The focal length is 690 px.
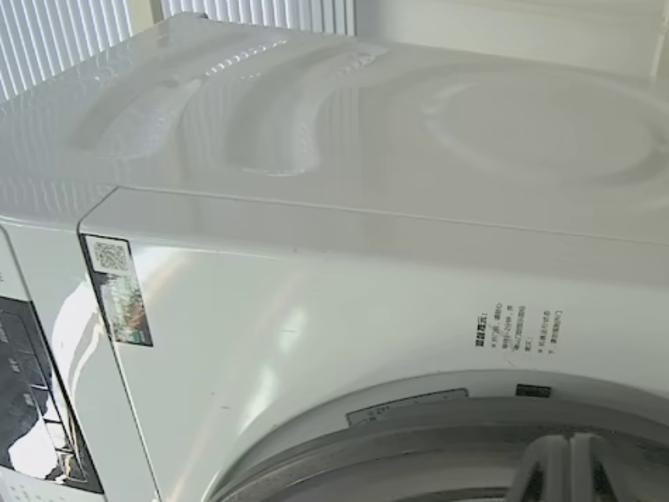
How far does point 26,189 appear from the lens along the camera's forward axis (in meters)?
0.47

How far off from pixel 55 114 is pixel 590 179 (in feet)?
1.25

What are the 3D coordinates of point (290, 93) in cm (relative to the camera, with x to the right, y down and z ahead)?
(-3.2, -12.7, 62.0)

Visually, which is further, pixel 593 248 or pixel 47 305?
pixel 47 305

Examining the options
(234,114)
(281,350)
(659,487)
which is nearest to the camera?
(659,487)

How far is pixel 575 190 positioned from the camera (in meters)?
0.46

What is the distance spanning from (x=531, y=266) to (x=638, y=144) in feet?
0.76

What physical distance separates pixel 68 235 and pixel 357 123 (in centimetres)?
22.8

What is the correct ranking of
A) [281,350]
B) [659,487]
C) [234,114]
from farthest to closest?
[234,114]
[281,350]
[659,487]

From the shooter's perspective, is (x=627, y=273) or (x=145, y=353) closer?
(x=627, y=273)

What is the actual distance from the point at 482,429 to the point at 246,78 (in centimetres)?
40.5

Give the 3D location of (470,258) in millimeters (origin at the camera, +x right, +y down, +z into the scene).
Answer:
(73, 3, 383)

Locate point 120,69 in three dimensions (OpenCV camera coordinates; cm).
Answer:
(-16.8, -14.6, 66.6)

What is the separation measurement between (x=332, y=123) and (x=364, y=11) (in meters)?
0.77

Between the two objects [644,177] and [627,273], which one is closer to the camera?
[627,273]

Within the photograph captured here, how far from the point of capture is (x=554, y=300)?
0.36 meters

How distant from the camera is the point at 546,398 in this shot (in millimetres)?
374

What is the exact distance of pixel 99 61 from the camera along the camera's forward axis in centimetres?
68.4

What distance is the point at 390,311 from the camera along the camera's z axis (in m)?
0.39

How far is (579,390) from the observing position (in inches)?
15.15

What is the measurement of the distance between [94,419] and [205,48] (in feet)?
1.23

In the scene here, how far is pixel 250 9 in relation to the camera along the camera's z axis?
1.30 metres

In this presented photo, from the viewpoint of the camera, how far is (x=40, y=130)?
547 millimetres
